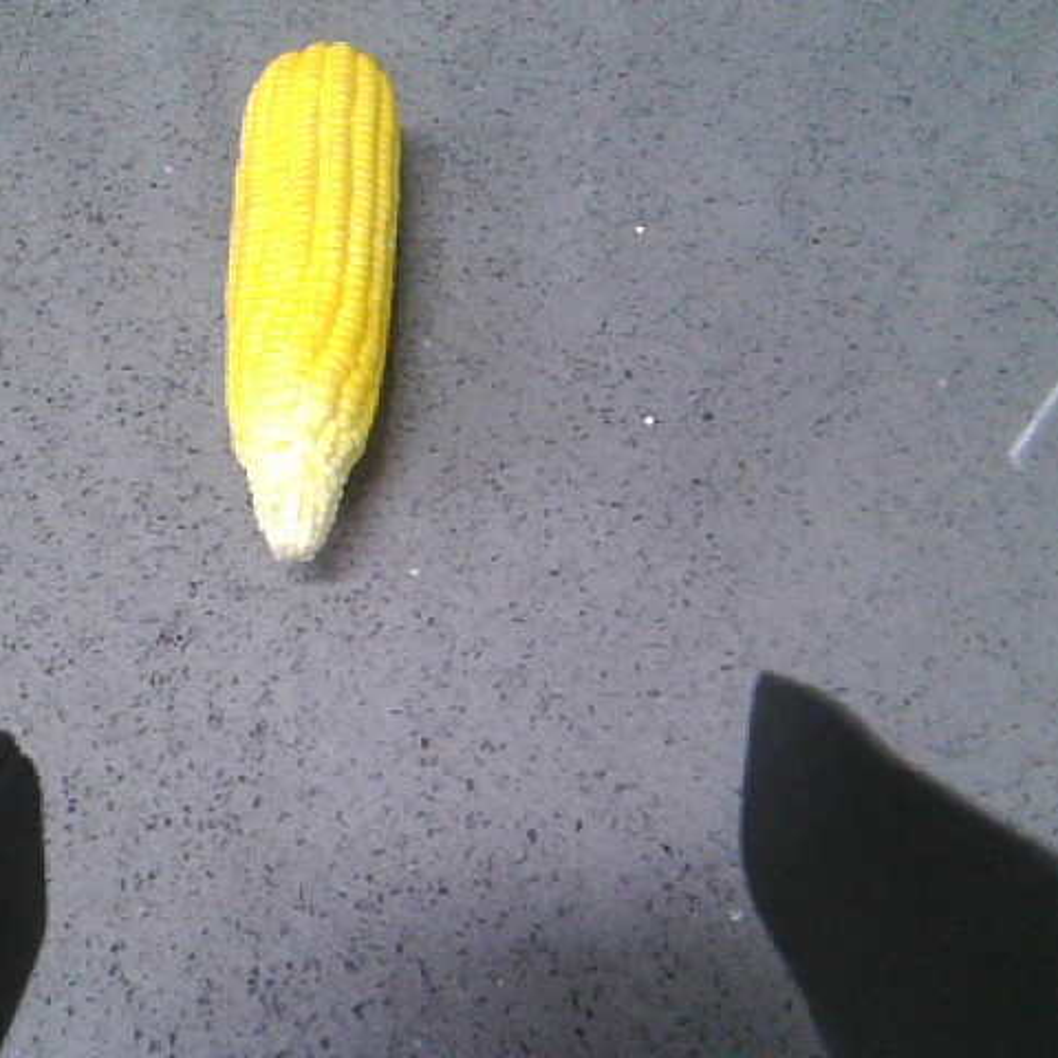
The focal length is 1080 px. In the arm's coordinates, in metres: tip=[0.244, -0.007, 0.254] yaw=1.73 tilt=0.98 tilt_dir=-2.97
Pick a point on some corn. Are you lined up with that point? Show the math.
Corn: at (320, 153)
Where the gripper would land, going straight down: (427, 1042)
Gap right in the image ≈ -0.023 m
Gap up in the image ≈ 0.232 m
Image right, in the arm's axes = (cos(yaw), sin(yaw)) = (cos(1.73), sin(1.73)) = (-0.159, 0.987)
Image up, in the arm's axes = (-sin(yaw), cos(yaw)) = (-0.987, -0.159)
Move = gap right × image right + gap up × image up = -0.023 × (-0.159, 0.987) + 0.232 × (-0.987, -0.159) = (-0.225, -0.060) m
Goal = tip + move = (0.244, -0.007) + (-0.225, -0.060) = (0.019, -0.067) m
Length of the move = √((-0.225)² + (-0.060)²) = 0.233 m
Lined up (within 0.02 m)? 0.233 ≥ 0.02, so no
